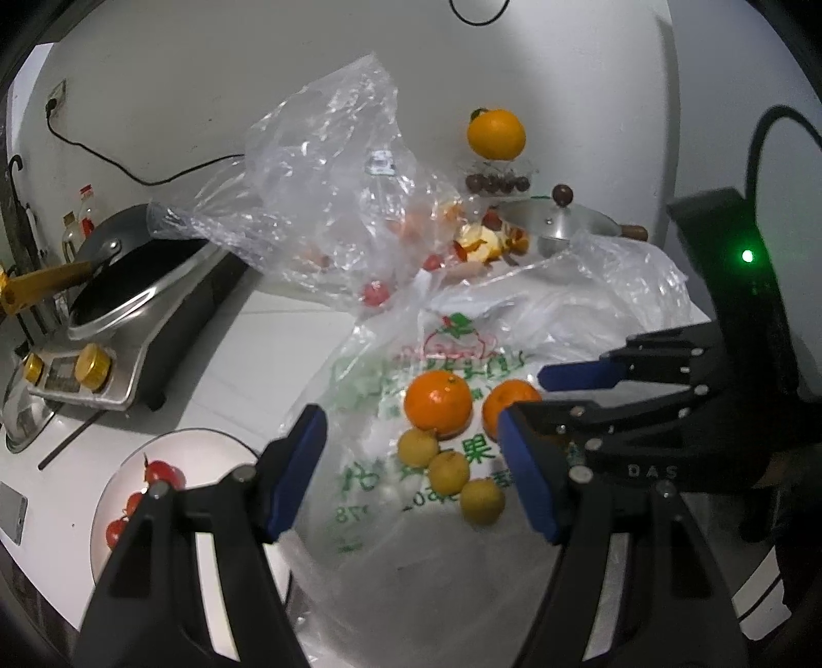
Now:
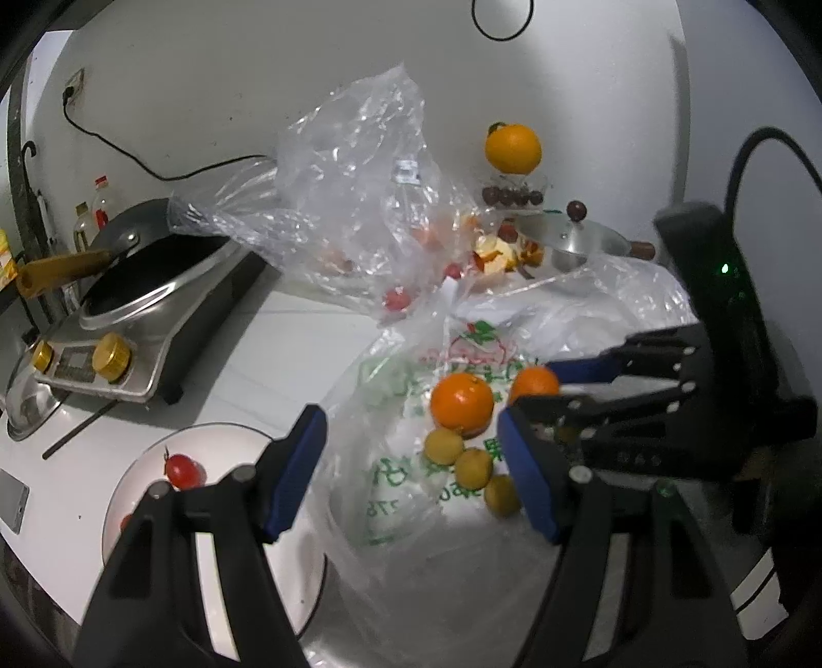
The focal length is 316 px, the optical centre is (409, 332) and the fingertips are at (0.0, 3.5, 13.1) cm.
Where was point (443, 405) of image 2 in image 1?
[417, 405]
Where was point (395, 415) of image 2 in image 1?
[369, 416]
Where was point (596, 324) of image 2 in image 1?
[582, 312]
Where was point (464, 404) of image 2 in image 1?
[438, 404]
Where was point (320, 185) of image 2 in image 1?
[290, 181]
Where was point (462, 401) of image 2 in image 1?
[436, 400]
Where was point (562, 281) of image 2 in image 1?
[542, 267]
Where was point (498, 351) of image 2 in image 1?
[477, 345]
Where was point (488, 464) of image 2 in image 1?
[463, 468]
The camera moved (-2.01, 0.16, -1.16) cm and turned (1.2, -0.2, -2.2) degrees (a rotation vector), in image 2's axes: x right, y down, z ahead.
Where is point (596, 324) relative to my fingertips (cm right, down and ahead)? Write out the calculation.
In image 1: (582, 312)
Lens distortion: too large to triangulate
Estimated depth ~ 22.8 cm
Right of the camera ~ 15.4 cm
Down from the camera ~ -0.6 cm
From the fingertips = (right, down, depth) - fingertips = (15.4, -0.6, 22.8) - (0.0, 3.5, 13.1) = (15.4, -4.1, 9.7) cm
Would closing now pinch that exact spot? no
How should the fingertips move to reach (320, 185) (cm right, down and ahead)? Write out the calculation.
In image 1: (290, 181)
Lens distortion: too large to triangulate
Estimated depth ~ 27.5 cm
Right of the camera ~ -8.7 cm
Down from the camera ~ -14.3 cm
From the fingertips = (right, down, depth) - fingertips = (-8.7, -14.3, 27.5) - (0.0, 3.5, 13.1) = (-8.7, -17.8, 14.4) cm
Would closing now pinch that exact spot? no
